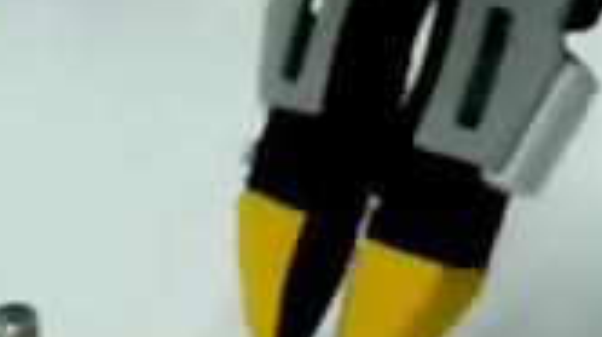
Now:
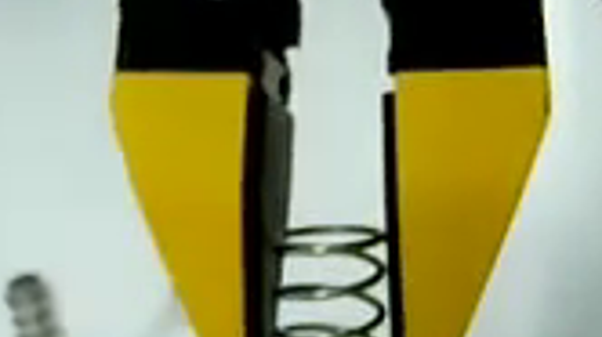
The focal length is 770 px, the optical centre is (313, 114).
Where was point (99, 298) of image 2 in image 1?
hidden
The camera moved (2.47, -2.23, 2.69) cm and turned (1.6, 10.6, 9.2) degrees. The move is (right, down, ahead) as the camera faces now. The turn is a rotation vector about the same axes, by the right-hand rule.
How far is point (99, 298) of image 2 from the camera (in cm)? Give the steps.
Same point in image 1: hidden, so can't triangulate
Depth by eye: about 30.6 cm
